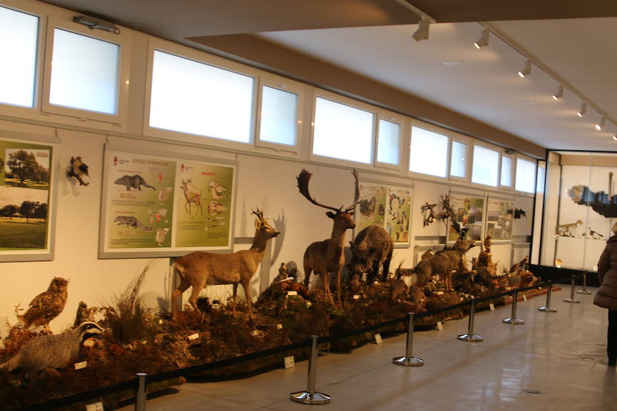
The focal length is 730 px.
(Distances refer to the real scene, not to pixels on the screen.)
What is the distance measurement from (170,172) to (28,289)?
6.92 feet

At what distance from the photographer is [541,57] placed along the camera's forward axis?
9.04 m

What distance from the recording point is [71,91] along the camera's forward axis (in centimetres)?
723

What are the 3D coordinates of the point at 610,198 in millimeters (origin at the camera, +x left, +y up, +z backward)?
(-8215, 192, -19534)

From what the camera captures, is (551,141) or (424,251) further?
(551,141)

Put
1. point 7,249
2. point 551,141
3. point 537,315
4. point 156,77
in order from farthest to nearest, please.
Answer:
point 551,141 > point 537,315 > point 156,77 > point 7,249

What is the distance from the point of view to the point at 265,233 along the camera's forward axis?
28.8ft

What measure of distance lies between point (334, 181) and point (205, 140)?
10.0ft

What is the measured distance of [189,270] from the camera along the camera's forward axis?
315 inches

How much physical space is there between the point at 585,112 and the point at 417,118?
305 centimetres

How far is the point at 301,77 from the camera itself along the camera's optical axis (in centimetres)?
1000

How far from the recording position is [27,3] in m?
6.76

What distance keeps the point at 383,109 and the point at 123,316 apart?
692 cm

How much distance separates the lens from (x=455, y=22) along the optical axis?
6875mm

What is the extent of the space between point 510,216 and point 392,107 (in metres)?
7.91

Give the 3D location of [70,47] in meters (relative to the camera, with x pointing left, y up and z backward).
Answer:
(2.30, 1.52, -7.22)

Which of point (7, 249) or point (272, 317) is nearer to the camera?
point (7, 249)

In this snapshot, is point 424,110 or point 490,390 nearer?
point 490,390

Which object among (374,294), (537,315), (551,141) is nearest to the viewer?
(374,294)

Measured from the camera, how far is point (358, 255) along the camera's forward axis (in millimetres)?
11307

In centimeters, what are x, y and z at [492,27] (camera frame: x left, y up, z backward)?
(-195, 189, -779)

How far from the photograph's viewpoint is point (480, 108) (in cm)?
1355

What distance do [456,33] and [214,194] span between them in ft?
11.1
